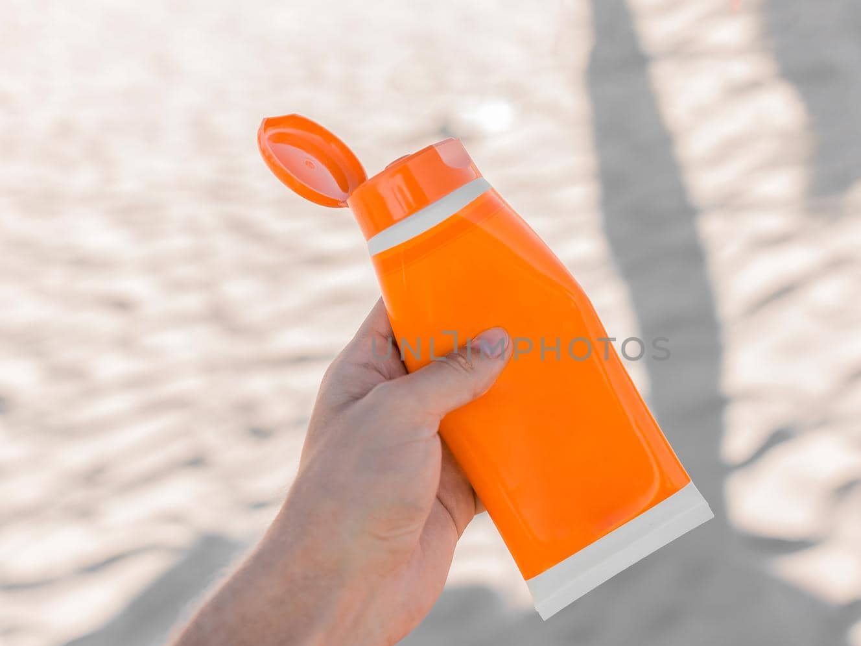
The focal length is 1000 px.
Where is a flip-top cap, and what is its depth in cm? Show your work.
Position in the image: (349, 178)
Edge pixels: (259, 150), (487, 186)
Size in pixels = √((487 − 259)² + (186 − 150)²) = 231 px
Physical size ≈ 8.1 cm
Distance = focal length × physical size ÷ size in pixels = 1000 × 8.1 ÷ 231 = 35.1 cm
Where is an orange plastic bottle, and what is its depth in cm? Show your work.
Position in the image: (553, 381)
Edge pixels: (295, 115), (640, 555)
Size in pixels = √((640 − 295)² + (555 − 115)²) = 559 px
Physical size ≈ 20.0 cm
Distance = focal length × physical size ÷ size in pixels = 1000 × 20.0 ÷ 559 = 35.8 cm
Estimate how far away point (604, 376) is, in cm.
36.3
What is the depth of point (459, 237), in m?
0.35
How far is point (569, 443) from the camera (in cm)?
35.9
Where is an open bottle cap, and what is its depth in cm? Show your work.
Position in the image: (310, 160)
Edge pixels: (259, 124), (353, 190)
Size in pixels = √((353 − 259)² + (190 − 124)²) = 115 px
Physical size ≈ 4.1 cm
Distance = focal length × physical size ÷ size in pixels = 1000 × 4.1 ÷ 115 = 35.7 cm
